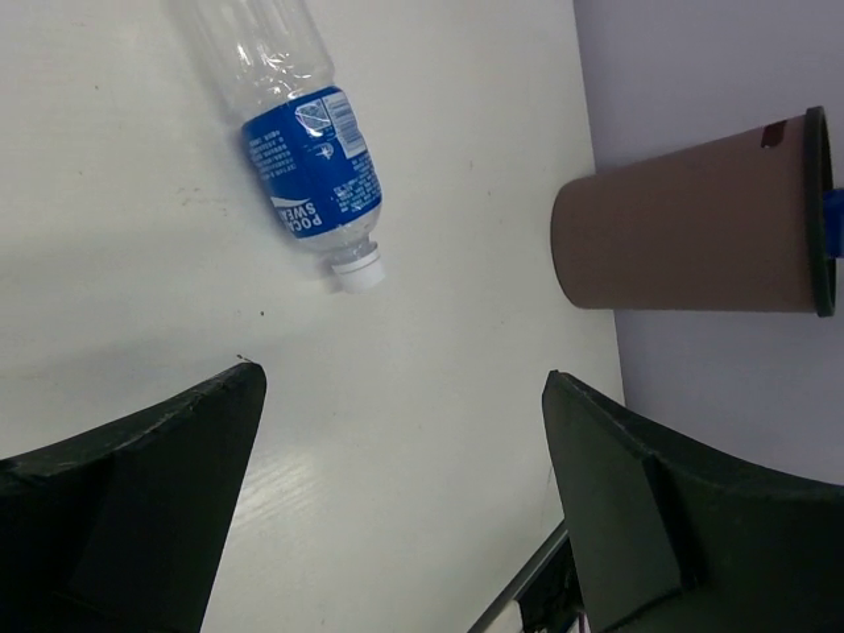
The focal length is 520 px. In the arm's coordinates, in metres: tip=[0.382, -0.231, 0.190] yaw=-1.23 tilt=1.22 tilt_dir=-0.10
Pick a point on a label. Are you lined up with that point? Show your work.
Label: at (306, 145)
Spot straight below the gripper: (153, 381)
Offset right in the image ≈ 0.043 m
Offset up in the image ≈ 0.123 m
Image right, in the arm's axes = (cos(yaw), sin(yaw)) = (cos(-1.23), sin(-1.23)) = (0.334, -0.942)
Image up, in the arm's axes = (-sin(yaw), cos(yaw)) = (0.942, 0.334)
Move = offset right × image right + offset up × image up = 0.043 × (0.334, -0.942) + 0.123 × (0.942, 0.334) = (0.130, 0.001) m
Goal = tip + move = (0.382, -0.231) + (0.130, 0.001) = (0.512, -0.230) m
Length of the move = √(0.130² + 0.001²) = 0.130 m
Lined up (within 0.02 m)? 0.130 ≥ 0.02, so no
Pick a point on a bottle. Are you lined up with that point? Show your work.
Bottle: at (271, 66)
Spot straight below the gripper: (153, 381)
Offset right in the image ≈ 0.023 m
Offset up in the image ≈ 0.160 m
Image right, in the arm's axes = (cos(yaw), sin(yaw)) = (cos(-1.23), sin(-1.23)) = (0.334, -0.942)
Image up, in the arm's axes = (-sin(yaw), cos(yaw)) = (0.942, 0.334)
Move = offset right × image right + offset up × image up = 0.023 × (0.334, -0.942) + 0.160 × (0.942, 0.334) = (0.158, 0.032) m
Goal = tip + move = (0.382, -0.231) + (0.158, 0.032) = (0.540, -0.199) m
Length of the move = √(0.158² + 0.032²) = 0.161 m
Lined up (within 0.02 m)? 0.161 ≥ 0.02, so no
